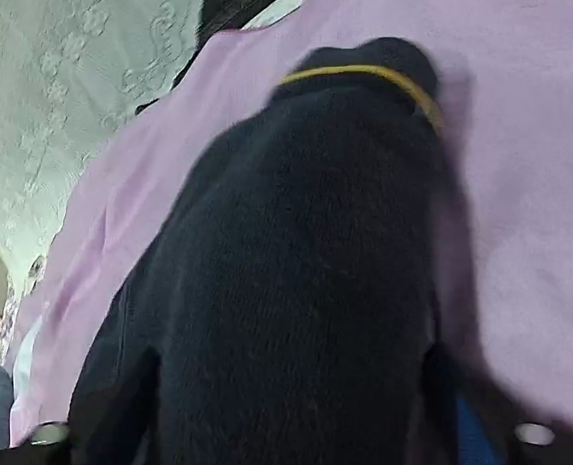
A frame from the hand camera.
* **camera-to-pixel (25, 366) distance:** 16 in
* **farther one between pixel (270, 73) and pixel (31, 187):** pixel (31, 187)
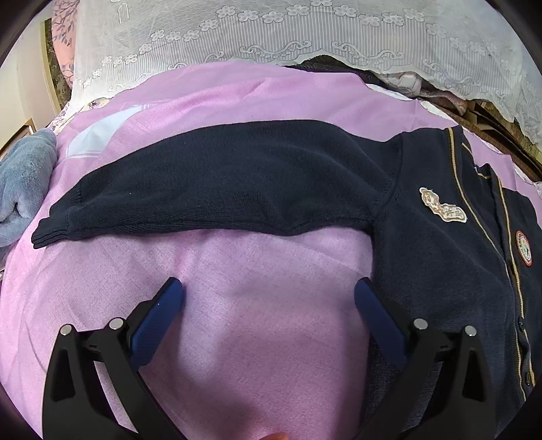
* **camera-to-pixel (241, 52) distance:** 16 in
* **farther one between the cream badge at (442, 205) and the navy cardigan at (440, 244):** the cream badge
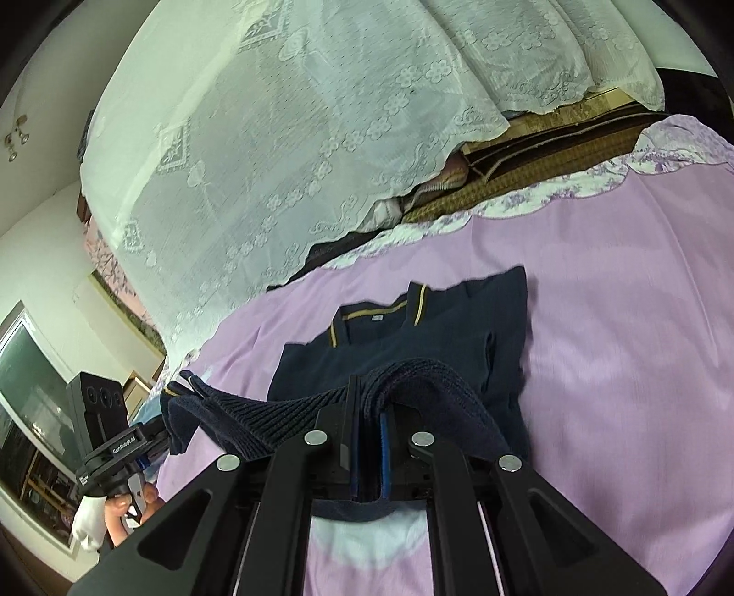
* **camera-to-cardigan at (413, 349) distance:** 12 in
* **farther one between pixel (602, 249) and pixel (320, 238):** pixel (320, 238)
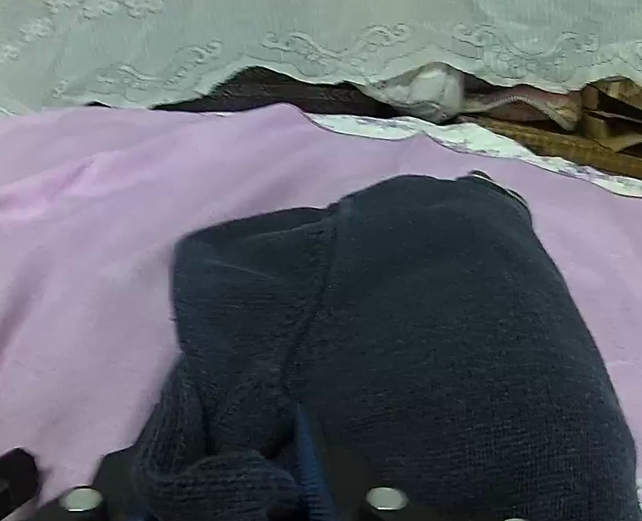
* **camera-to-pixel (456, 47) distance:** 18 in
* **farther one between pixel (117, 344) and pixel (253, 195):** pixel (253, 195)
